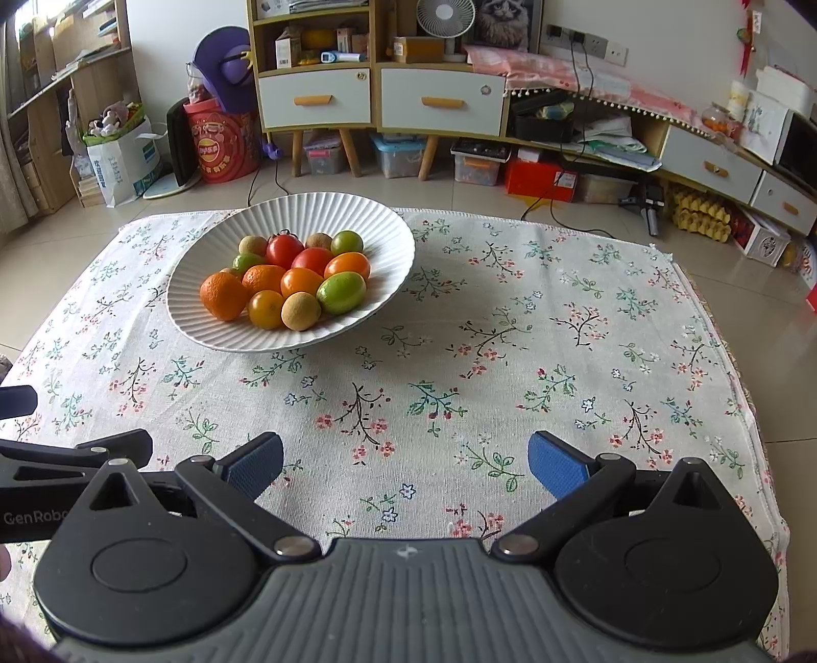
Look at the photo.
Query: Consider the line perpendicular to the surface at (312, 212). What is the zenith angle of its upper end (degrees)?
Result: 28°
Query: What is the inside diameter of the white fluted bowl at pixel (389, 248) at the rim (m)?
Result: 0.20 meters
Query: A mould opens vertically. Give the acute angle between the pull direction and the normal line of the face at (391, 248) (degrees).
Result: 30°
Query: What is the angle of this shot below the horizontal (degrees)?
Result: 47°
